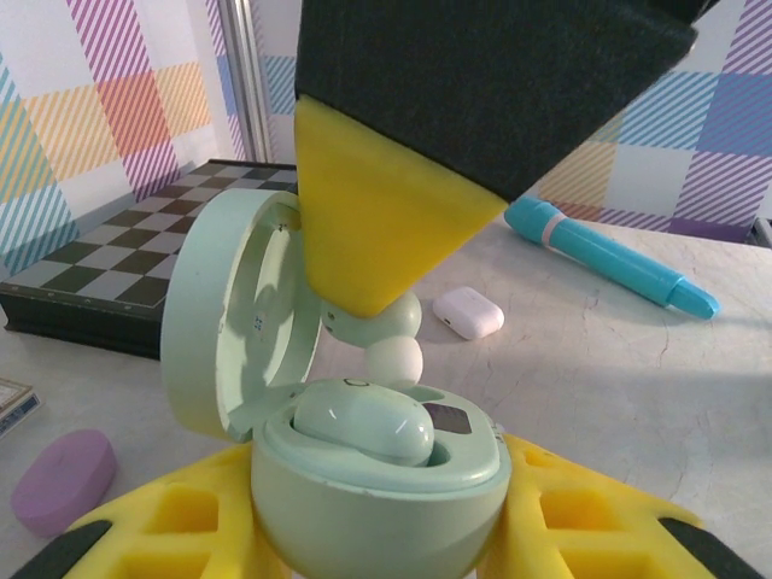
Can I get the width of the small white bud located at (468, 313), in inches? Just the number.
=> 2.1
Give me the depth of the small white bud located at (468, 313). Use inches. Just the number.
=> 15.6
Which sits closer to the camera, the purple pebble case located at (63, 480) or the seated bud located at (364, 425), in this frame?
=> seated bud
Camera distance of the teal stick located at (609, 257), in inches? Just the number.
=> 18.2
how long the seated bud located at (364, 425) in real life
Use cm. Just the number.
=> 2.0
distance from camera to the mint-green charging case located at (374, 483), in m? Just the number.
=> 0.055
